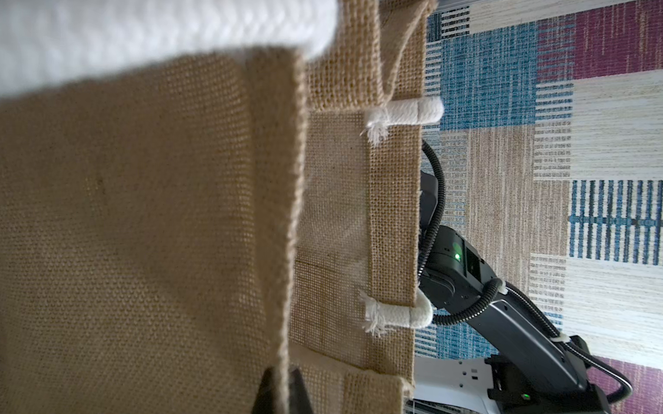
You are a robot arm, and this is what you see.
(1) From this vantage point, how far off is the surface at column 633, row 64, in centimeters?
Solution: approximately 67.5 centimeters
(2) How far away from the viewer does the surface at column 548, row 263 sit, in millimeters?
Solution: approximately 755 millimeters
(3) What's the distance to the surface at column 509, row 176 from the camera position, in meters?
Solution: approximately 0.763 meters
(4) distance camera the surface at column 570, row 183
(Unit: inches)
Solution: approximately 28.5 inches
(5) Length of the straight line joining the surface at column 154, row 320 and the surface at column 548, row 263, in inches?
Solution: approximately 33.9 inches
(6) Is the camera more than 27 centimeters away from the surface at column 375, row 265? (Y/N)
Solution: N
